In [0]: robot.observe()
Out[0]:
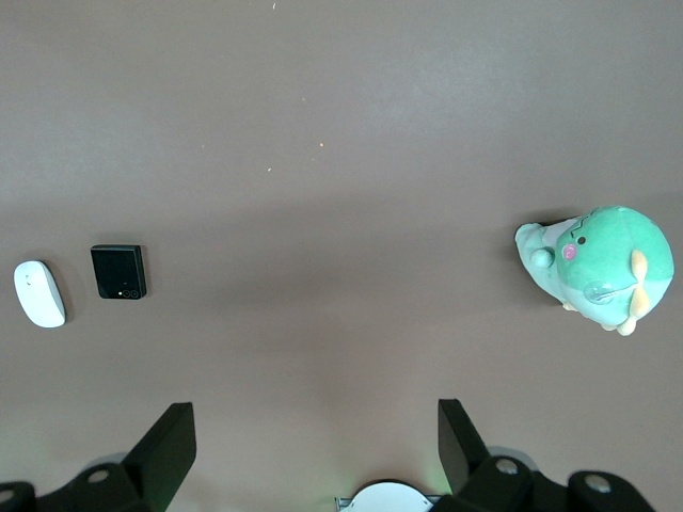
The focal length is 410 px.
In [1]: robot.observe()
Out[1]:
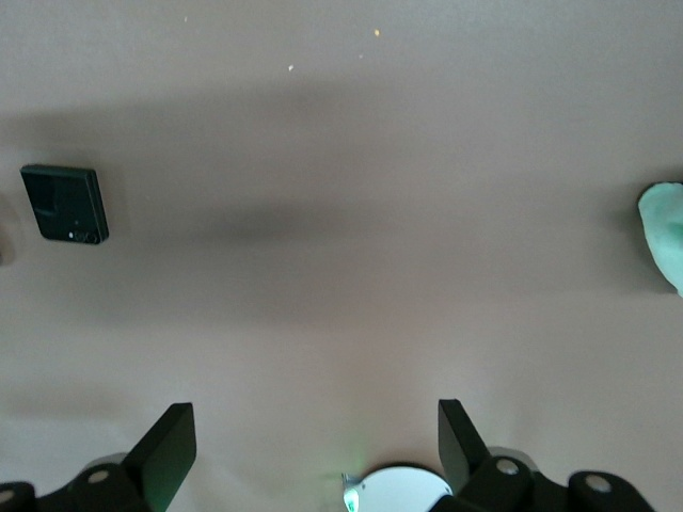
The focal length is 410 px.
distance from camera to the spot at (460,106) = 37.1 cm.
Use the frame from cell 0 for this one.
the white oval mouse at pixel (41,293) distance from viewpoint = 65.3 cm.
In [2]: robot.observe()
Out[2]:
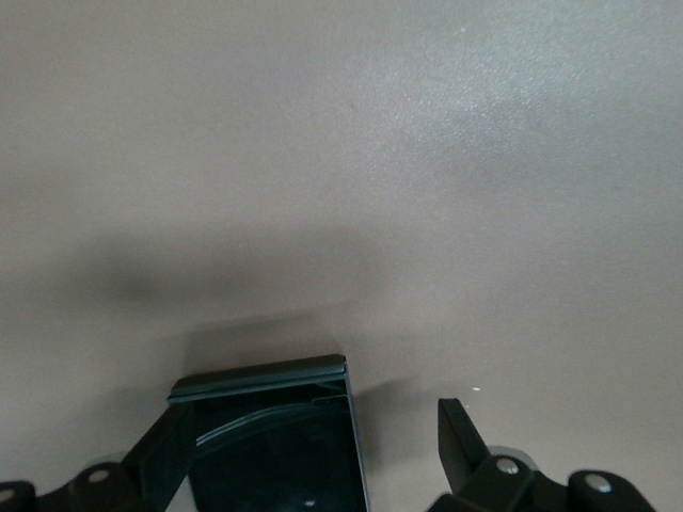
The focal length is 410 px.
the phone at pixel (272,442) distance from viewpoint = 17.0 cm.
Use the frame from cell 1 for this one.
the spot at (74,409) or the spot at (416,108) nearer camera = The spot at (416,108).
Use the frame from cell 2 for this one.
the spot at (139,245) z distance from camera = 17.1 cm.
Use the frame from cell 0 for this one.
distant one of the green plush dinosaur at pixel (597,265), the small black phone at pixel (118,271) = The small black phone.
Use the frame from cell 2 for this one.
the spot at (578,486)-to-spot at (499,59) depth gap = 6.4 cm.
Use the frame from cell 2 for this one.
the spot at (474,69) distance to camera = 15.8 cm.
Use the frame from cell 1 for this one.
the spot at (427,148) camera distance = 39.1 cm.
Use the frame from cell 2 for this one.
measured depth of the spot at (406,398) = 18.2 cm.
